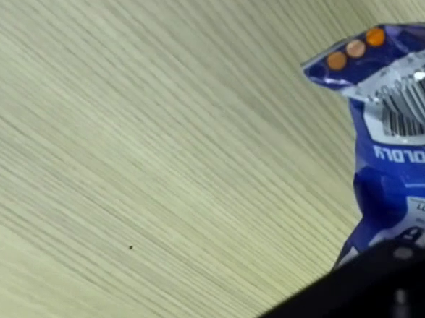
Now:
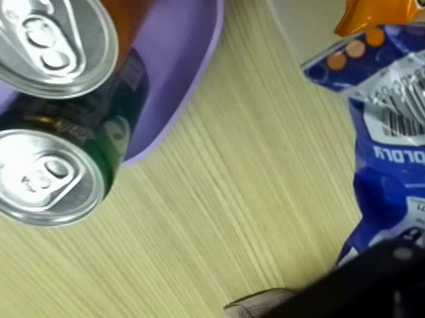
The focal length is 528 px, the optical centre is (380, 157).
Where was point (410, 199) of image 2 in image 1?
moved
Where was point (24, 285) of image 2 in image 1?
[254, 196]
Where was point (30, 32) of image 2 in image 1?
out of view
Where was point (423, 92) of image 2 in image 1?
moved
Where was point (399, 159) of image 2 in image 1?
moved
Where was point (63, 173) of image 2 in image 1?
out of view
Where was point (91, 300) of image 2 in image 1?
[330, 197]
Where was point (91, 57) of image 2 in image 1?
out of view
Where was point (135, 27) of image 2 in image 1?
out of view
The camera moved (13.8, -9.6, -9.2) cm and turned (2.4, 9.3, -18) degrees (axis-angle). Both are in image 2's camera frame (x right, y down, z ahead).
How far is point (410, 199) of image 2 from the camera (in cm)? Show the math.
Match in image 1: it moved, so can't triangulate
Depth by eye ~ 16.3 cm
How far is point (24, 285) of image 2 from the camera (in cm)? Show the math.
Match in image 1: (254, 196)
Lens distortion: small
Without the rotation = (254, 196) rotated by (-2.4, -9.3, 18) degrees = (150, 164)
Disparity in x = 150 - 24 = 126 px
Pixels from centre = 150 - 380 = -230 px
Depth = (focal length * move right - pixels from centre * move ahead) / disparity = (528 * 13.8 - (-230) * (-9.2)) / 126 = (7286.4 - 2116) / 126 = 5170.4 / 126 = 41.0 cm
